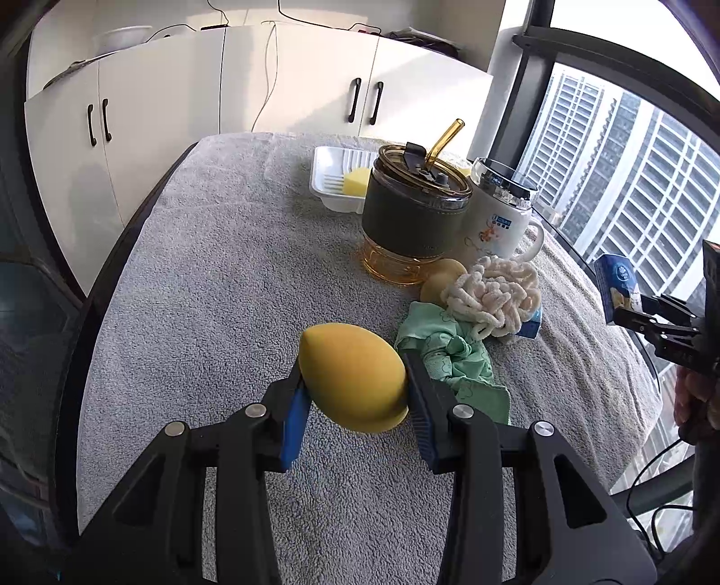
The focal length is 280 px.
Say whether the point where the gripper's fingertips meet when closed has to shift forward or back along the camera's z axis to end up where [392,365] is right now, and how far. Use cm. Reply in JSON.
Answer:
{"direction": "back", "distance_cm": 3.3}

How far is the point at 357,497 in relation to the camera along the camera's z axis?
0.131m

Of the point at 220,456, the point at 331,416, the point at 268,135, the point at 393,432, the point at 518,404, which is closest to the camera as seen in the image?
the point at 220,456

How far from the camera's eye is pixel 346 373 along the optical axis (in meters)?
0.089

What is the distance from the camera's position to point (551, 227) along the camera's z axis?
1.648 feet

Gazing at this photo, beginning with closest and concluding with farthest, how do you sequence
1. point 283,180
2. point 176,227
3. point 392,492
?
1. point 392,492
2. point 176,227
3. point 283,180

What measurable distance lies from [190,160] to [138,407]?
440 mm

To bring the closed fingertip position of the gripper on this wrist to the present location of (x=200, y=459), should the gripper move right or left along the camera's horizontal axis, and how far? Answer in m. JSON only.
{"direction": "left", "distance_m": 0.046}

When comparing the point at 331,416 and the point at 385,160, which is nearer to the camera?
the point at 331,416

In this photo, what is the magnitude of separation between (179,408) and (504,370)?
0.842 ft

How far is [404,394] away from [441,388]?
0.015 meters

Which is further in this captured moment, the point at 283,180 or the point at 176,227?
the point at 283,180

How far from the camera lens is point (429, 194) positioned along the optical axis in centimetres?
18.9

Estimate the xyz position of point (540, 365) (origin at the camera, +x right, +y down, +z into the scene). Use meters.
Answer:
(0.180, 0.076, 0.222)

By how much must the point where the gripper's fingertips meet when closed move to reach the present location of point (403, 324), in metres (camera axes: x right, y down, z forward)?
(0.035, -0.007, 0.073)

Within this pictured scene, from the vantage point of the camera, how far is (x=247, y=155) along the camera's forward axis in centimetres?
43.6

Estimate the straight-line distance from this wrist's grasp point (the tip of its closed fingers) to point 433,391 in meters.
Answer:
0.050

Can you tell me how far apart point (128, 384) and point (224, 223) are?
0.203 metres

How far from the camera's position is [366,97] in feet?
2.006

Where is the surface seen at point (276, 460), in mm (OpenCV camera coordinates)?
(-22, 47, 62)

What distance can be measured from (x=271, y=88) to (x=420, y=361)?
716 millimetres

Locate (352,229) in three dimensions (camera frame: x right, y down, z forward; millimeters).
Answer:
(-6, -67, 316)

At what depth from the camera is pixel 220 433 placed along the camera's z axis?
68 mm

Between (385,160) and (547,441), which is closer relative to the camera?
(547,441)

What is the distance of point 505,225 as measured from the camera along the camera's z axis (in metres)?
0.237

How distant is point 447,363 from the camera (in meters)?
0.169

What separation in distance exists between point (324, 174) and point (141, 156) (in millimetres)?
598
